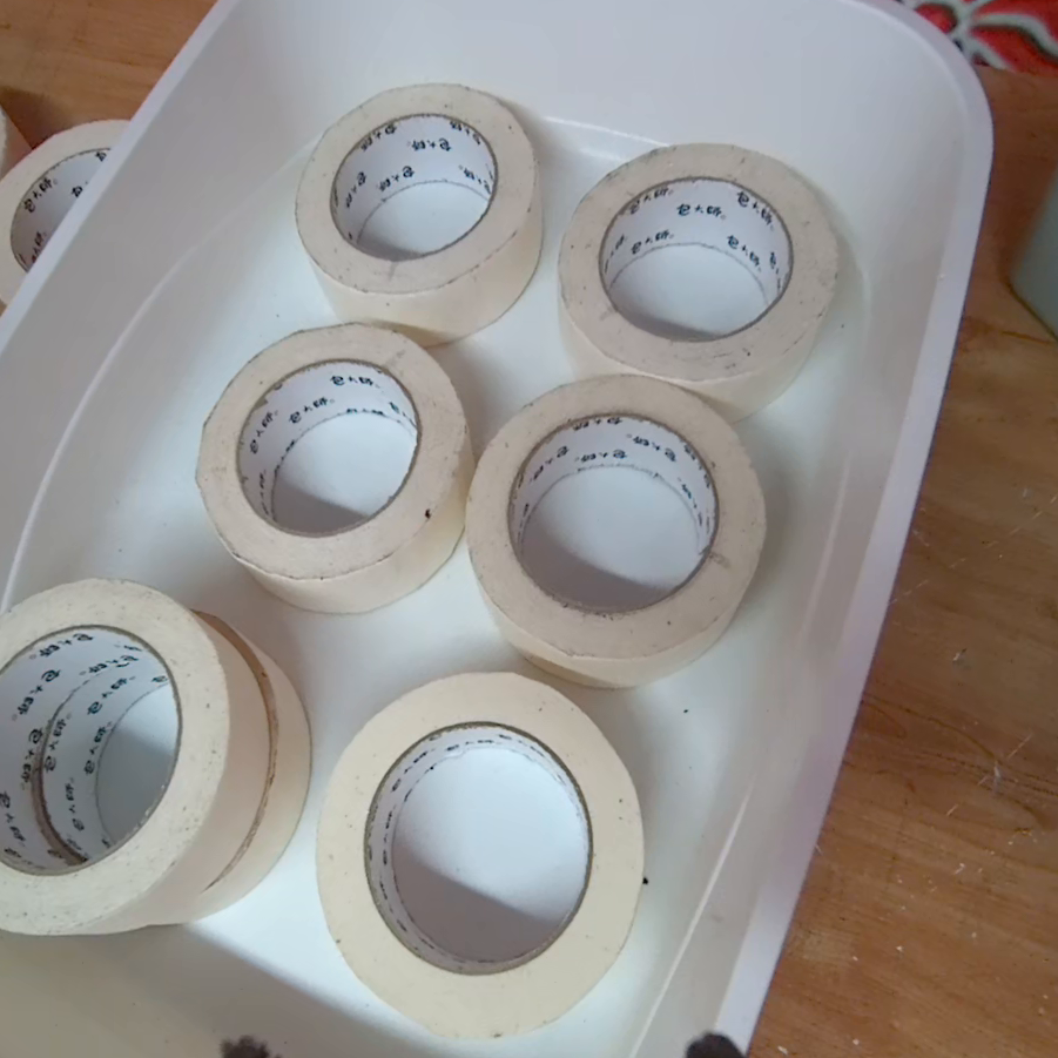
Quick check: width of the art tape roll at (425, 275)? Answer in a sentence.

I'd say 11.1 centimetres.

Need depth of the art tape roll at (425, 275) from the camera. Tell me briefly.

About 35.4 centimetres from the camera.

